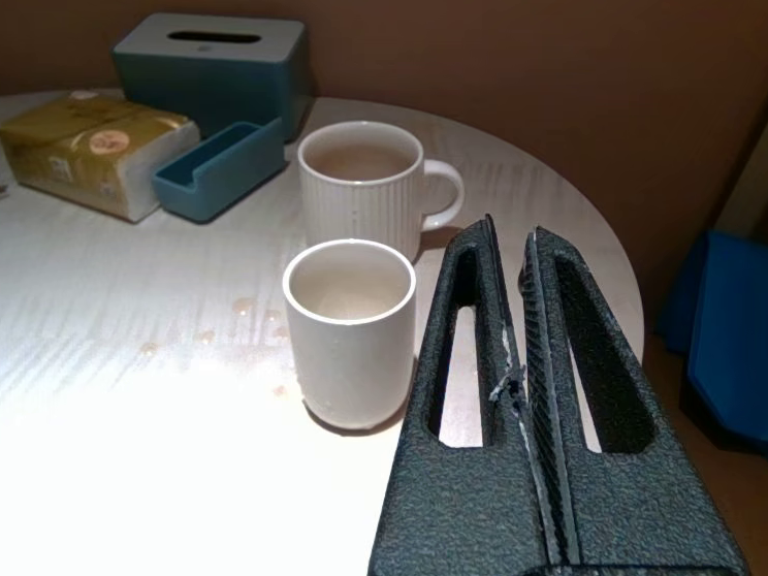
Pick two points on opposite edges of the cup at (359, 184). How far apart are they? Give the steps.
Physical size ≈ 13.1 cm
Endpoints: (300, 175), (462, 202)
Size in pixels = √((462 − 300)² + (202 − 175)²) = 164 px
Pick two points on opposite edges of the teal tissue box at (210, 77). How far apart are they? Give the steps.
Physical size ≈ 18.7 cm
Endpoints: (118, 72), (312, 83)
Size in pixels = √((312 − 118)² + (83 − 72)²) = 194 px
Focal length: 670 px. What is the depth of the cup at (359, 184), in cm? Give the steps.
Depth = focal length × physical size ÷ size in pixels = 670 × 13.1 ÷ 164 = 53.5 cm
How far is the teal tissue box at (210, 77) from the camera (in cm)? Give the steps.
Depth = focal length × physical size ÷ size in pixels = 670 × 18.7 ÷ 194 = 64.6 cm
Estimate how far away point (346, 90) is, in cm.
78.7
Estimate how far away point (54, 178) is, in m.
0.575
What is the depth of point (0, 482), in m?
0.378
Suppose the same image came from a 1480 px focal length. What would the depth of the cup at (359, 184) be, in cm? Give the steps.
Depth = focal length × physical size ÷ size in pixels = 1480 × 13.1 ÷ 164 = 118.2 cm
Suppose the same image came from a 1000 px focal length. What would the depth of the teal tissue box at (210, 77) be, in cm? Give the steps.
Depth = focal length × physical size ÷ size in pixels = 1000 × 18.7 ÷ 194 = 96.4 cm
